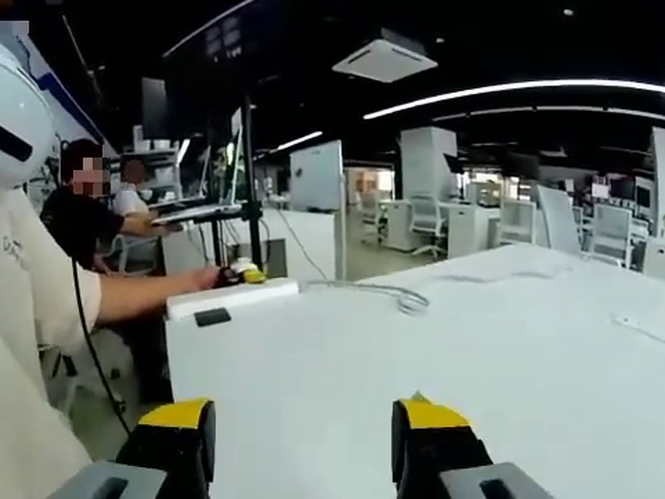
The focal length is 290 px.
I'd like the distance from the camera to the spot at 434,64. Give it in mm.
2743 millimetres
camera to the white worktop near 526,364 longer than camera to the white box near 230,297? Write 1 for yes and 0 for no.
0
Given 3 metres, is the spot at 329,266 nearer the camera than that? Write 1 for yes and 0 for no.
1
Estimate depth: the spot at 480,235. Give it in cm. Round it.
333 centimetres
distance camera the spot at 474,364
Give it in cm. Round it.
27 centimetres
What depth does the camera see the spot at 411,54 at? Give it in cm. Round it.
259 centimetres
